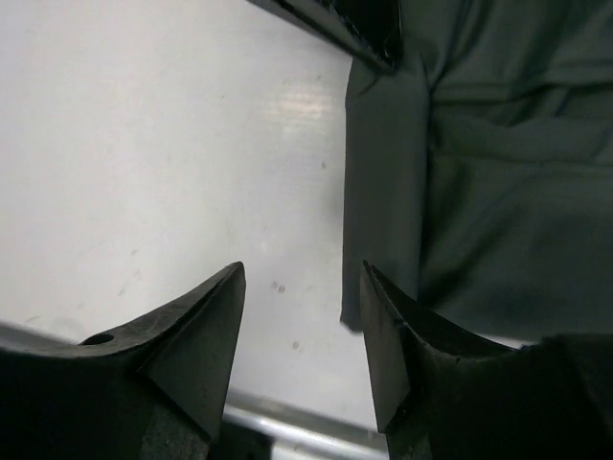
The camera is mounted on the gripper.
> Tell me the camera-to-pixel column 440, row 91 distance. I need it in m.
0.196 m
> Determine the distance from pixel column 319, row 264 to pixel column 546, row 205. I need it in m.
0.128 m
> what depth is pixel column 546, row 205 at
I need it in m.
0.186 m
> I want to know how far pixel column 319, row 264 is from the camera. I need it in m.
0.237 m
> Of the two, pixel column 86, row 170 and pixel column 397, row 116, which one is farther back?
Pixel column 86, row 170
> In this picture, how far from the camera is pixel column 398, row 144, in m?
0.193 m
